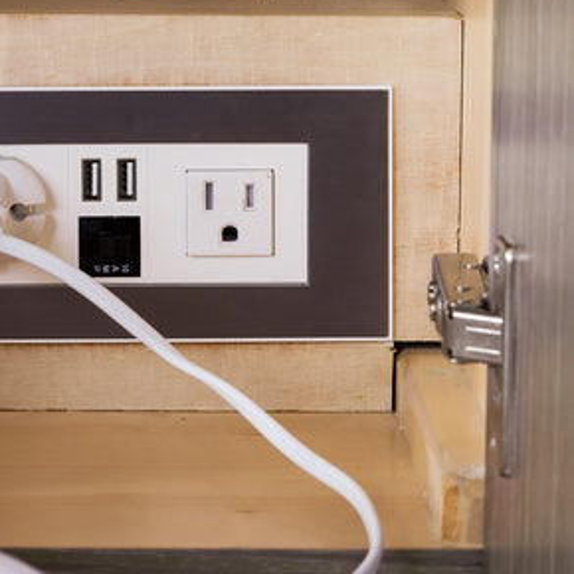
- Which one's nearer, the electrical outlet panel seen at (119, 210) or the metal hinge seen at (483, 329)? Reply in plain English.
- Of the electrical outlet panel seen at (119, 210) and the metal hinge seen at (483, 329), the shallower in depth is the metal hinge.
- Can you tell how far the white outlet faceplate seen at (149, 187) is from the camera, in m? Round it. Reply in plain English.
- The estimated depth of the white outlet faceplate seen at (149, 187) from the camera is 0.84 meters.
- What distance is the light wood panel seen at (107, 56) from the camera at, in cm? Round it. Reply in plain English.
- From the viewpoint of this photo, the light wood panel seen at (107, 56) is 84 centimeters away.
